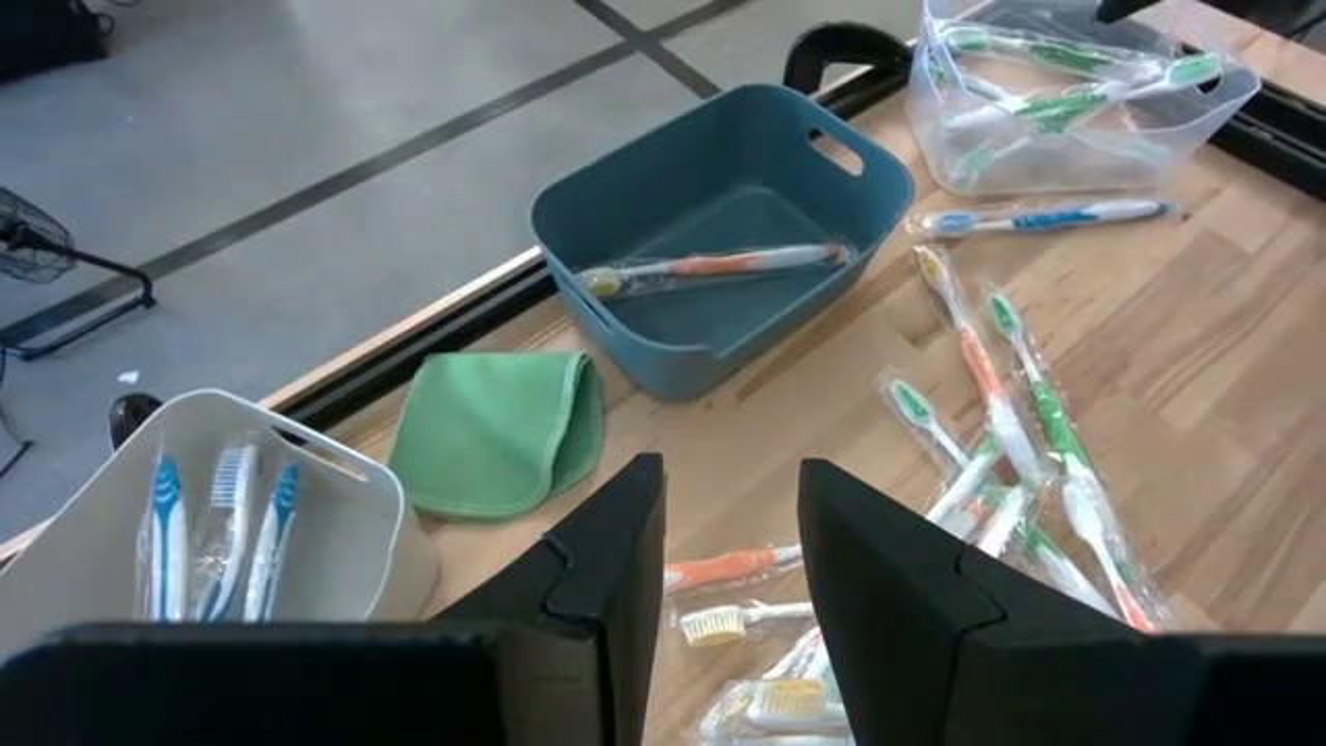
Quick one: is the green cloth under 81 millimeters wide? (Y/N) N
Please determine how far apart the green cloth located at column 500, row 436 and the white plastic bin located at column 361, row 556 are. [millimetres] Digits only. 92
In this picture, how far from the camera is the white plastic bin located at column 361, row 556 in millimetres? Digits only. 341
